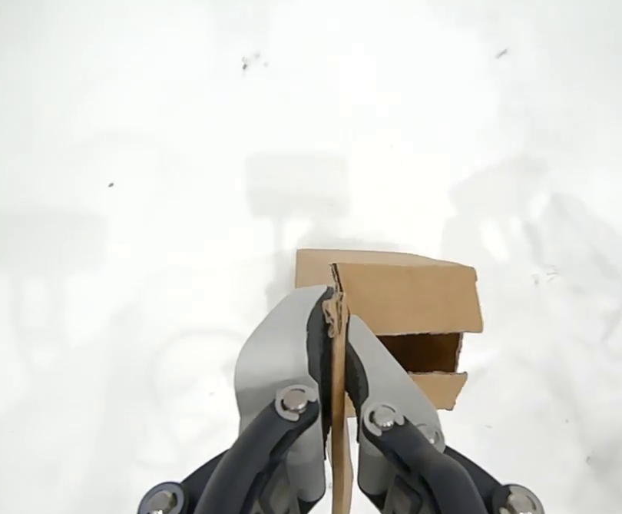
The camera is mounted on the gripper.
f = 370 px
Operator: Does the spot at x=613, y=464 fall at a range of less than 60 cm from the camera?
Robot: Yes
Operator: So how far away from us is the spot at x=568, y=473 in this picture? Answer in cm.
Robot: 29.5 cm, roughly.
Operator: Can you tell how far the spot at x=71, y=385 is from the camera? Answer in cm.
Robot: 23.6 cm from the camera.
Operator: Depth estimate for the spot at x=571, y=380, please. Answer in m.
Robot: 0.290 m, roughly.
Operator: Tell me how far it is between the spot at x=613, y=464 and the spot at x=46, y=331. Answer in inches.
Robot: Straight line: 19.4 in.
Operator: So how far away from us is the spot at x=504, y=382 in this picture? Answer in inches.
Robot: The camera is 11.1 in from the spot at x=504, y=382.
